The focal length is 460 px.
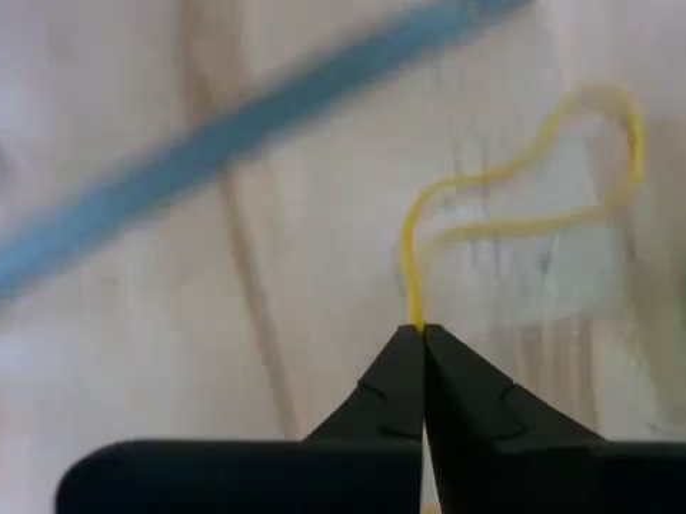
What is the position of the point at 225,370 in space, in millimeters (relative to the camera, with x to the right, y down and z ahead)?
(-33, 32, 132)

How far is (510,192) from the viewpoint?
127 millimetres

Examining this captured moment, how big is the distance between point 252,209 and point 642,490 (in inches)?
4.65

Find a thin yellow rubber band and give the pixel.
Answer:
(519, 186)

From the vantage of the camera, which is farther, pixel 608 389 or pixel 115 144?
pixel 115 144

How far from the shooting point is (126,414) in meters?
0.135

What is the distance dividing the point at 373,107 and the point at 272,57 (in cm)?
3.5

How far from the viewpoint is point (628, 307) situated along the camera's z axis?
0.120 metres

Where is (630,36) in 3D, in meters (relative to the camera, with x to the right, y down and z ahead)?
(0.084, -0.064, 0.128)

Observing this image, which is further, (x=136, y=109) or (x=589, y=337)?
(x=136, y=109)

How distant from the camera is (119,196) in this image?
0.142 meters

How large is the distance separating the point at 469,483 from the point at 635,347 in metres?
0.081

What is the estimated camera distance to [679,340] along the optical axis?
0.117 m

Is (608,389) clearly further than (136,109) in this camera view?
No

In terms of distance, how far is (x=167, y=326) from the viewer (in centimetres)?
13.6

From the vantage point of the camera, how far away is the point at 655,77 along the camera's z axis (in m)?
0.125

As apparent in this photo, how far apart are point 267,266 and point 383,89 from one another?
6.2cm

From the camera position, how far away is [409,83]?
0.134 metres
